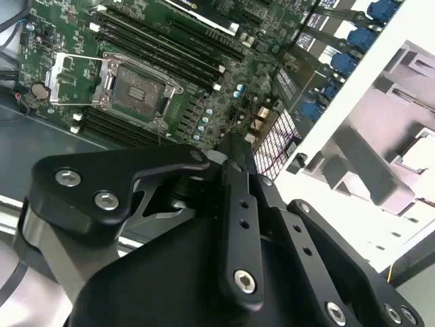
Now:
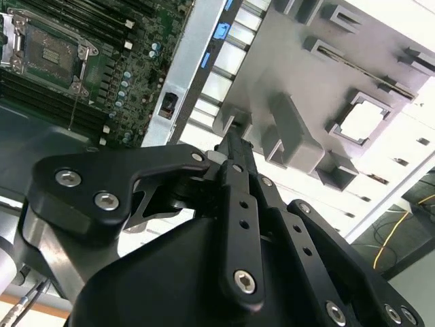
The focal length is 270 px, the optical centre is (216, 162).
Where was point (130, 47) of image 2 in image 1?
[218, 89]
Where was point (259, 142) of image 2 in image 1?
[321, 170]
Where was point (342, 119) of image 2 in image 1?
[404, 151]
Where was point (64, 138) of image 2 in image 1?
hidden
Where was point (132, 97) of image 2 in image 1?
[209, 130]
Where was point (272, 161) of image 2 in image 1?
[338, 190]
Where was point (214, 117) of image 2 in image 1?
[280, 147]
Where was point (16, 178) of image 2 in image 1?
hidden
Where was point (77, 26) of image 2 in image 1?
[166, 68]
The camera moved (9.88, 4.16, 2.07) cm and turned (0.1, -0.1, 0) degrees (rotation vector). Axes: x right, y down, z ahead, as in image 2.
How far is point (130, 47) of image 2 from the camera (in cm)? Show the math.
In image 1: (218, 89)
Lens distortion: small
With the camera's turn undone = (218, 89) rotated by (-0.1, 0.1, 0) degrees = (218, 90)
Parallax in x = 218 − 130 = 88 px
Pixels from centre = 218 − 216 = 2 px
Depth = (focal length × move right − pixels from centre × move ahead) ÷ parallax = (270 × 9.88 − 2 × 2.07) ÷ 88 = (2667.6 − 4.14) ÷ 88 = 2663.46 ÷ 88 = 30.3 cm
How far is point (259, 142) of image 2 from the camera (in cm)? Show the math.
In image 1: (321, 170)
Lens distortion: small
With the camera's turn undone = (321, 170) rotated by (-0.1, 0.1, 0) degrees = (322, 170)
Parallax in x = 322 − 259 = 63 px
Pixels from centre = 322 − 216 = 106 px
Depth = (focal length × move right − pixels from centre × move ahead) ÷ parallax = (270 × 9.88 − 106 × 2.07) ÷ 63 = (2667.6 − 219.42) ÷ 63 = 2448.18 ÷ 63 = 38.9 cm
